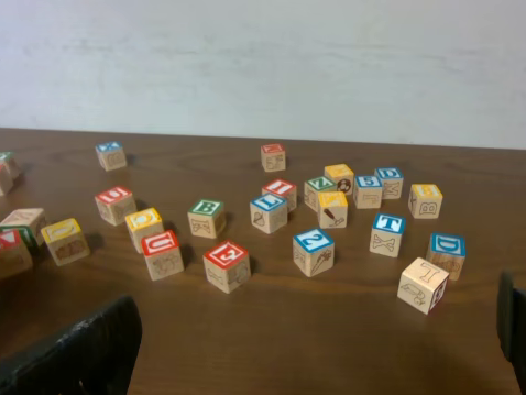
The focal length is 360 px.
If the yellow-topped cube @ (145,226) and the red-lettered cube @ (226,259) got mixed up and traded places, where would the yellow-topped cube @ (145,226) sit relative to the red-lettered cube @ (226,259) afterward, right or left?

right

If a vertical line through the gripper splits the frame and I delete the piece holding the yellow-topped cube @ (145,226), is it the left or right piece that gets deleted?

left

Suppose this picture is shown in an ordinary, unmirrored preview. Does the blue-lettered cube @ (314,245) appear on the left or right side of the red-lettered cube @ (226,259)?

right

